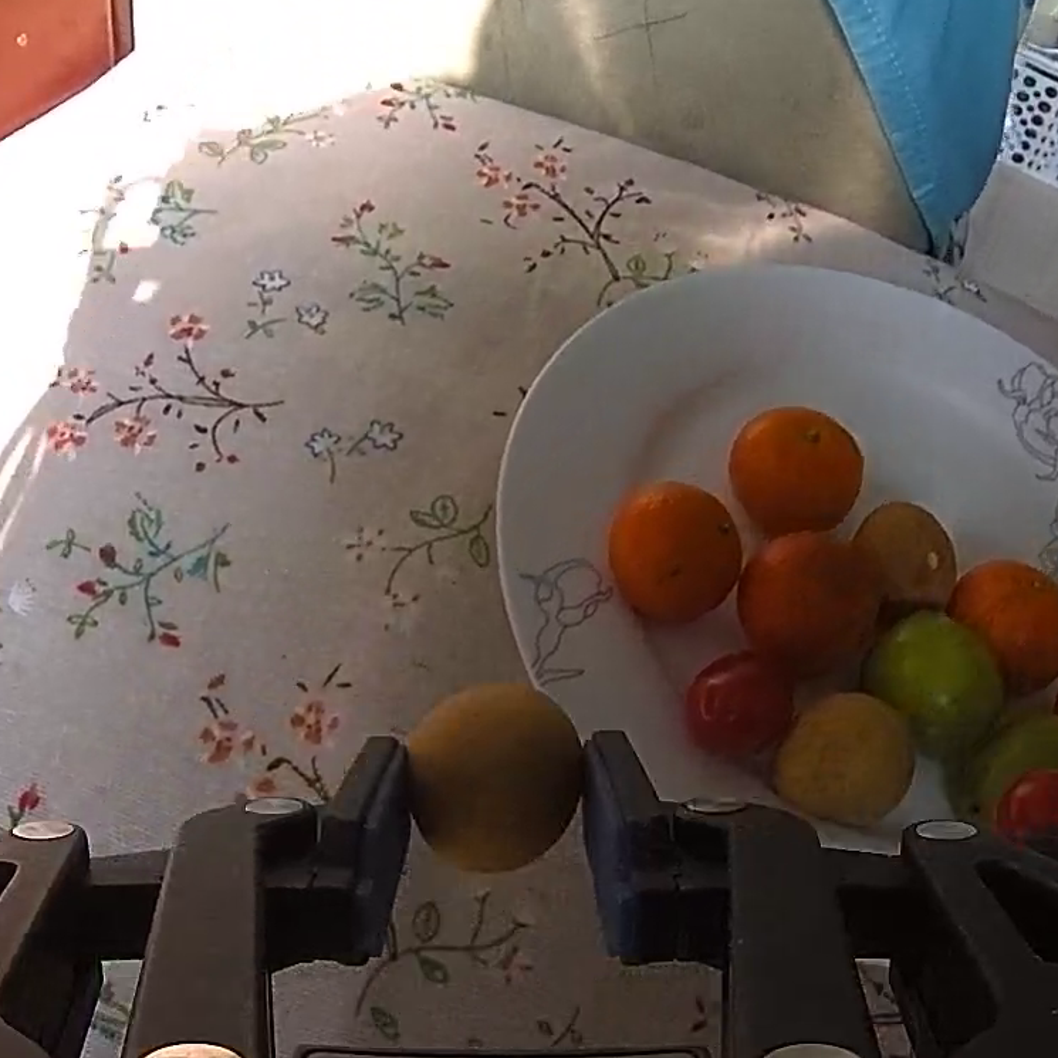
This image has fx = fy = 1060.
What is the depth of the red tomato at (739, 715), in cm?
20.8
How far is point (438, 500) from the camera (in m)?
0.25
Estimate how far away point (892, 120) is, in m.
0.30
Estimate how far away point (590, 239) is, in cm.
31.7
